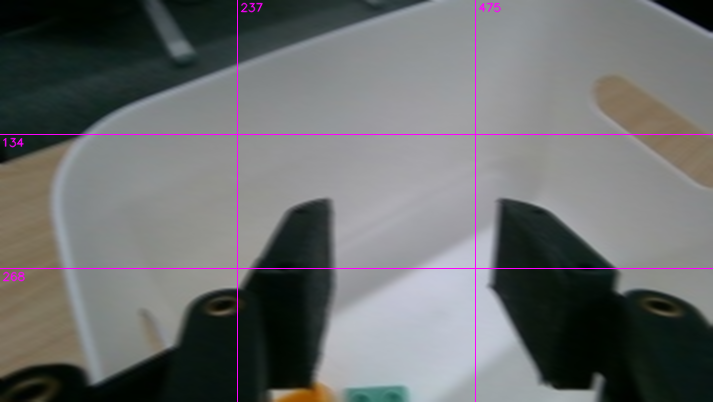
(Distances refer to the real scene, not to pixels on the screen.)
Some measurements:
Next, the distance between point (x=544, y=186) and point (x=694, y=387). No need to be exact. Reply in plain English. The 3D distance between point (x=544, y=186) and point (x=694, y=387) comes to 0.27 meters.
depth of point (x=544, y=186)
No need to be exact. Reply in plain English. Measured from the camera, point (x=544, y=186) is 0.30 meters away.
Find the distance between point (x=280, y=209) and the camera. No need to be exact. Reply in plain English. From where the picture was taken, point (x=280, y=209) is about 0.23 meters away.
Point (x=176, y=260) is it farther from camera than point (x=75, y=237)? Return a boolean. true
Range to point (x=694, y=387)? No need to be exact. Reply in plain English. Point (x=694, y=387) is at a depth of 0.05 meters.
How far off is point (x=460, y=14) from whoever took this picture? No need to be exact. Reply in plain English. The camera depth at point (x=460, y=14) is 0.20 meters.
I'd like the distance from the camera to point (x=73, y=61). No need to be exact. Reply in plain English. Point (x=73, y=61) lies at roughly 1.44 meters from the camera.
